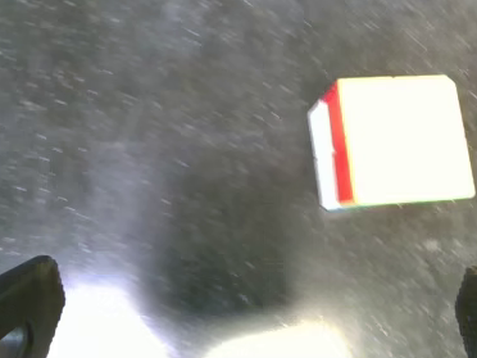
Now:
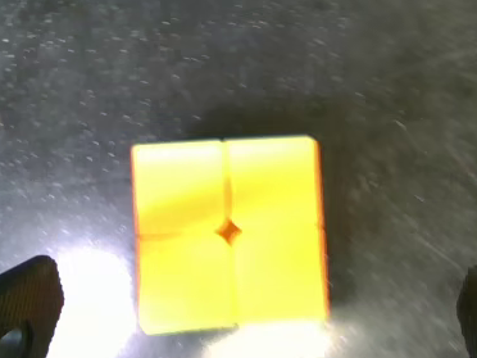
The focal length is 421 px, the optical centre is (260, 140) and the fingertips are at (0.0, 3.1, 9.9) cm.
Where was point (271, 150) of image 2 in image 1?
[426, 84]
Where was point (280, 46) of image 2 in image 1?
[388, 42]
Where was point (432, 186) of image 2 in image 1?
out of view
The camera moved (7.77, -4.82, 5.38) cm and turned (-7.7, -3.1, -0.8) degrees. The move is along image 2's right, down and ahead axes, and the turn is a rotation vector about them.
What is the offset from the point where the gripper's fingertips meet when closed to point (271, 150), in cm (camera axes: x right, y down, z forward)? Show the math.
Match in image 1: (426, 84)
Lens distortion: small
Corrected for the turn = (426, 84) rotated by (7.7, 3.1, 0.8) degrees = (459, 26)
Shift in x = 459 − 271 = 188 px
Pixels from centre = 459 − 260 = 199 px
Depth = (focal length × move right − pixels from centre × move ahead) / shift = (421 × 7.77 − 199 × 5.38) / 188 = (3271.17 − 1070.62) / 188 = 2200.55 / 188 = 11.7 cm
Right of the camera = (x − centre x) × depth / focal length = (271 − 260) × 11.7 / 421 = 0.3 cm
Down from the camera = (y − centre y) × depth / focal length = (150 − 140) × 11.7 / 421 = 0.3 cm
From the fingertips = (right, down, depth) − fingertips = (0.3, 0.3, 11.7) − (0.0, 3.1, 9.9) = (0.3, -2.8, 1.8) cm
Between the fingers? no
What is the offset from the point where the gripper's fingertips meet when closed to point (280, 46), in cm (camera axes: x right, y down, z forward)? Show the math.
Match in image 1: (388, 42)
Lens distortion: small
Corrected for the turn = (388, 42) rotated by (7.7, 3.1, 0.8) degrees = (421, -20)
Shift in x = 421 − 280 = 141 px
Pixels from centre = 421 − 260 = 161 px
Depth = (focal length × move right − pixels from centre × move ahead) / shift = (421 × 7.77 − 161 × 5.38) / 141 = (3271.17 − 866.18) / 141 = 2404.99 / 141 = 17.1 cm
Right of the camera = (x − centre x) × depth / focal length = (280 − 260) × 17.1 / 421 = 0.8 cm
Down from the camera = (y − centre y) × depth / focal length = (46 − 140) × 17.1 / 421 = -3.8 cm
From the fingertips = (right, down, depth) − fingertips = (0.8, -3.8, 17.1) − (0.0, 3.1, 9.9) = (0.8, -6.9, 7.2) cm
Between the fingers? no
